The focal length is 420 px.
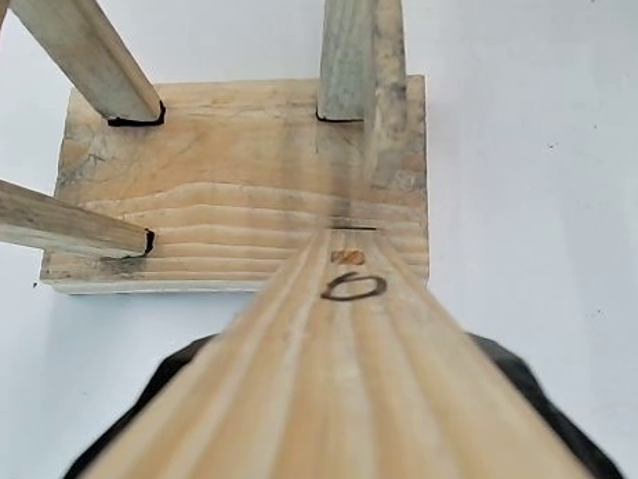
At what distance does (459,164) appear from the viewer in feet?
0.919

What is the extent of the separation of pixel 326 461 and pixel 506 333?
224 millimetres

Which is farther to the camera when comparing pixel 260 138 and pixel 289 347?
pixel 260 138

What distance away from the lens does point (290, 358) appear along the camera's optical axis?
0.249 feet

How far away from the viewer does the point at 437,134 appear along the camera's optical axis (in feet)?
0.946

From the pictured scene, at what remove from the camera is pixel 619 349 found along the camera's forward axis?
235mm

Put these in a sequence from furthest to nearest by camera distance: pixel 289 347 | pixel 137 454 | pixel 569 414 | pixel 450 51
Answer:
pixel 450 51, pixel 569 414, pixel 289 347, pixel 137 454

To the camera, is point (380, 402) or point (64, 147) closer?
point (380, 402)

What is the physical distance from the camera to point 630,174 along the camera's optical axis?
0.269 metres

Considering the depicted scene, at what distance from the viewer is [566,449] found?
53 millimetres

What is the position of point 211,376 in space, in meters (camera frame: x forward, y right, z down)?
(0.069, -0.018, 0.023)

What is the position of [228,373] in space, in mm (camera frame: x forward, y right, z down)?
(70, -16, 23)

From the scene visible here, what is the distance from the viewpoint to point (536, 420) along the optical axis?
0.193ft

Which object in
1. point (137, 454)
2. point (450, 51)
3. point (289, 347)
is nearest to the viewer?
point (137, 454)

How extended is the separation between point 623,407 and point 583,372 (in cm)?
2.9

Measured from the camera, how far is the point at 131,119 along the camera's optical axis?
0.901 feet

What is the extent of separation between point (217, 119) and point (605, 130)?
25.0 centimetres

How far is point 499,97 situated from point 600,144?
0.071 m

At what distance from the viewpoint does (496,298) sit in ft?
0.821

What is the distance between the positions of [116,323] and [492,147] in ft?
0.881

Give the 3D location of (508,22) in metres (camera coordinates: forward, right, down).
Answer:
(0.312, 0.133, -0.149)

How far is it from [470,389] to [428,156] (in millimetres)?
236
